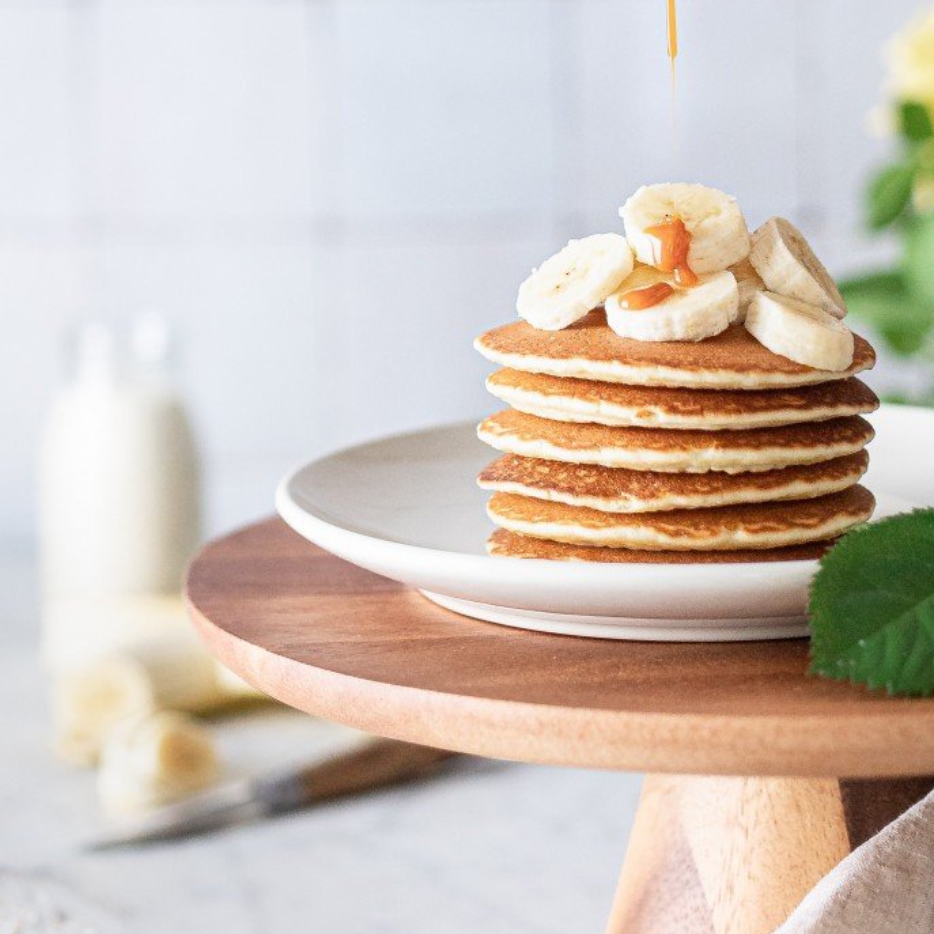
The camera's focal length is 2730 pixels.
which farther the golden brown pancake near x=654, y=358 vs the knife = the knife
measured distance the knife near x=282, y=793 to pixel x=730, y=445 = 31 cm
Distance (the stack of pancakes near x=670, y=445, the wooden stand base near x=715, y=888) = 13 cm
